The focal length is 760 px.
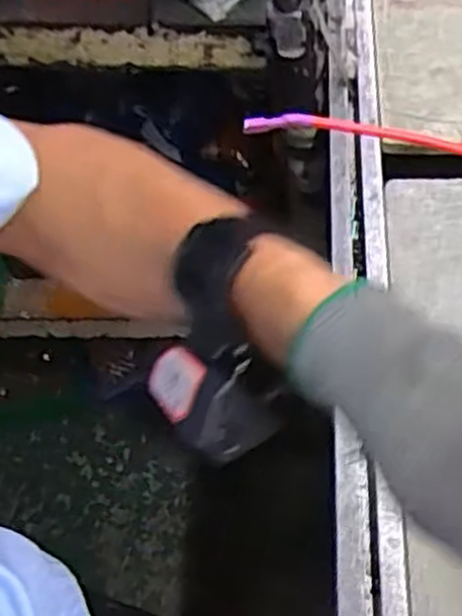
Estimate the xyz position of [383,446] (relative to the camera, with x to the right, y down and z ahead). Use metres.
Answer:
(0.049, 0.045, 0.237)

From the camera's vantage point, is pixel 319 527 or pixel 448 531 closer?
pixel 448 531

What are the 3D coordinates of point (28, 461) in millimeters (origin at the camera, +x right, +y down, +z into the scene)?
(-343, 269, 1346)

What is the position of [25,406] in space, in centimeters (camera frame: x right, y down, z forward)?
(-35.8, 17.9, 140.0)

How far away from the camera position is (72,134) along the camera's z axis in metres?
0.40

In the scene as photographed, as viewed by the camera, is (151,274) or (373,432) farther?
(151,274)

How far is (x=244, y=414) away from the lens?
0.979ft

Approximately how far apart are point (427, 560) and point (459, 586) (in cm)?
2.3

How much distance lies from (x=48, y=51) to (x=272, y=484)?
0.77 m

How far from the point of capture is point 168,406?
1.041 feet

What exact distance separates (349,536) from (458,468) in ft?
0.72

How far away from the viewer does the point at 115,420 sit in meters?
1.35

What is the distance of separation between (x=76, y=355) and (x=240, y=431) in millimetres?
1172

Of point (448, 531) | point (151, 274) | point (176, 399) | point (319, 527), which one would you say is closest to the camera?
point (448, 531)

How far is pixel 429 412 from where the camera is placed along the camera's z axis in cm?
22.6

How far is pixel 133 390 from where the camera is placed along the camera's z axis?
137.3 cm

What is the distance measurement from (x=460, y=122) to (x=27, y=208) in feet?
1.26

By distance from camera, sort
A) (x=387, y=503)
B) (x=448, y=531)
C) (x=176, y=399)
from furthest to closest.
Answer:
(x=387, y=503)
(x=176, y=399)
(x=448, y=531)

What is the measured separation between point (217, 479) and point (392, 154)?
31.09 inches

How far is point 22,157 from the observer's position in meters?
0.38

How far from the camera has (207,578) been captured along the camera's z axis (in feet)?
3.85

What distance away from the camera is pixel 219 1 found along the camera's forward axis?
2.327 ft

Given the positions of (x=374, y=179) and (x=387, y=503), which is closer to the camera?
(x=387, y=503)
